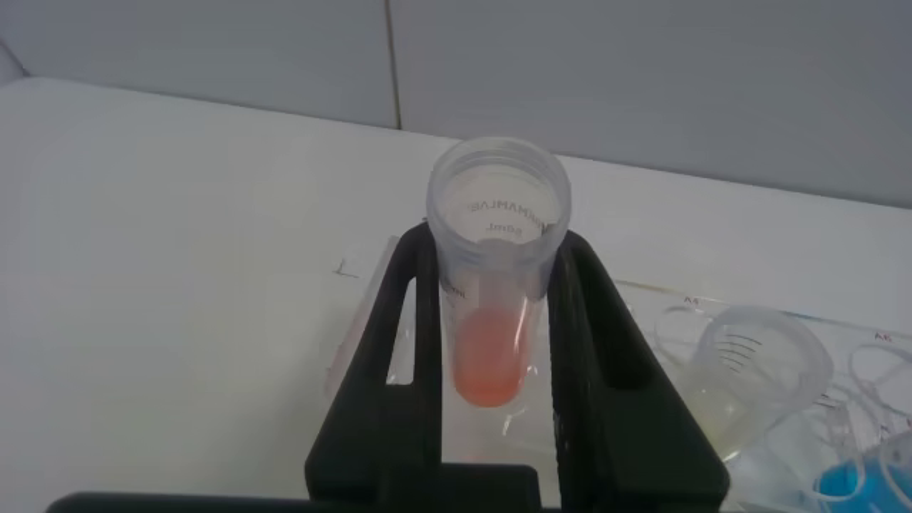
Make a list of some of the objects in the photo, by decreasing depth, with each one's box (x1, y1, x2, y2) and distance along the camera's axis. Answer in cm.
clear plastic cup: [675, 306, 834, 460]; 25.1 cm
clear plastic cup: [428, 137, 570, 408]; 12.5 cm

